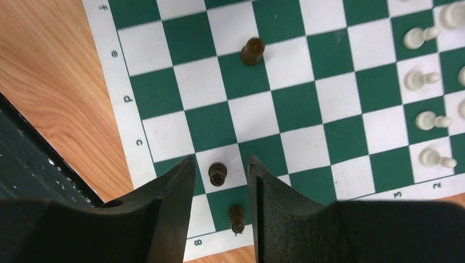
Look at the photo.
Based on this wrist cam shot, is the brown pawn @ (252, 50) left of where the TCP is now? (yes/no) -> no
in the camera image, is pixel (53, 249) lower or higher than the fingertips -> In the camera image, pixel (53, 249) appears lower than the fingertips.
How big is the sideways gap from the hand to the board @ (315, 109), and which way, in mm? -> About 78 mm right, I think.
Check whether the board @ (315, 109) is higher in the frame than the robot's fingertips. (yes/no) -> Yes.
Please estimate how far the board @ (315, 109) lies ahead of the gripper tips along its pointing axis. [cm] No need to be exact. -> Still 6 cm.
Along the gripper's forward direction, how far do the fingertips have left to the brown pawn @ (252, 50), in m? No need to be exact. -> Approx. 0.07 m.
